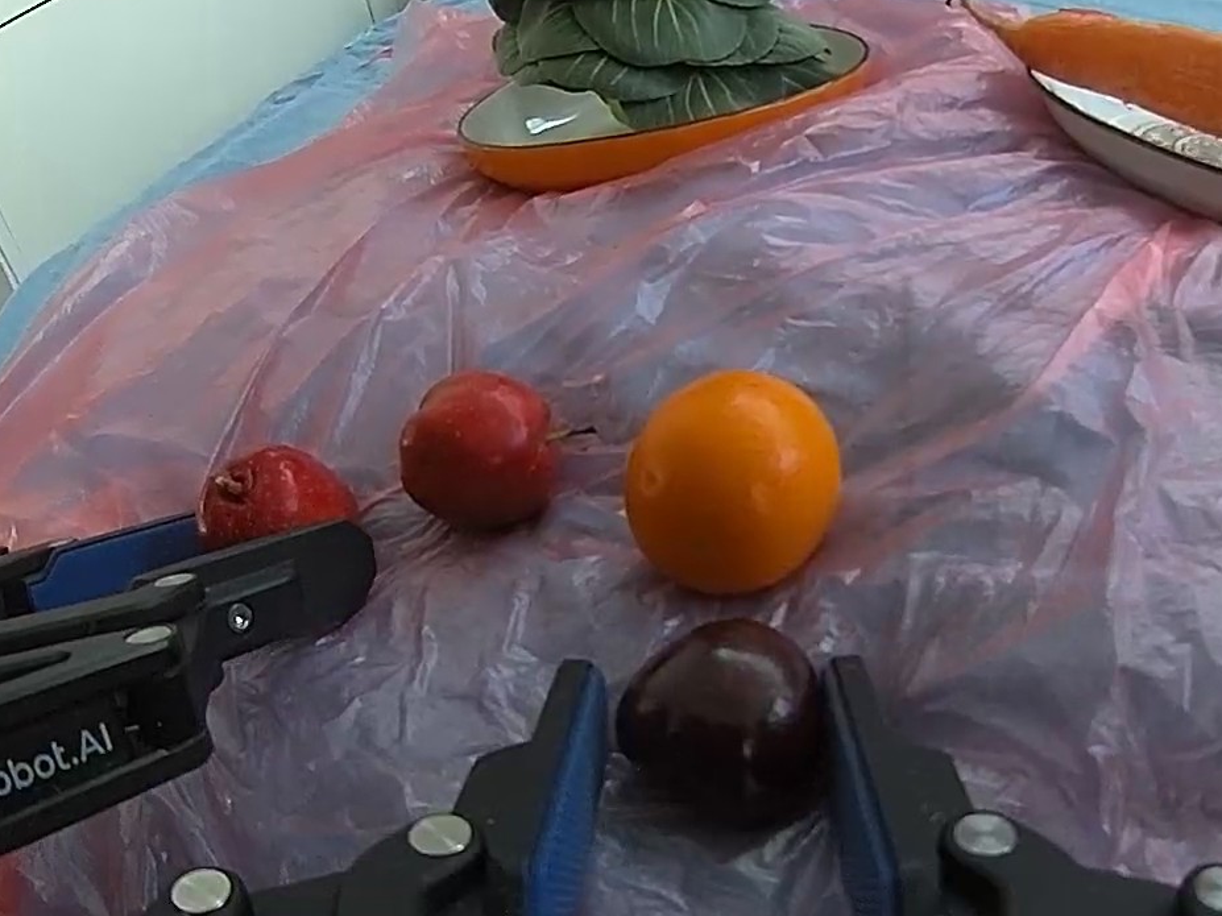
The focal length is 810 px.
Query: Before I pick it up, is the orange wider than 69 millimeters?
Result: no
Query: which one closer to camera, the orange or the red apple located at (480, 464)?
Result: the orange
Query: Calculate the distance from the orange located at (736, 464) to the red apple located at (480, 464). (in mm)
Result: 55 millimeters
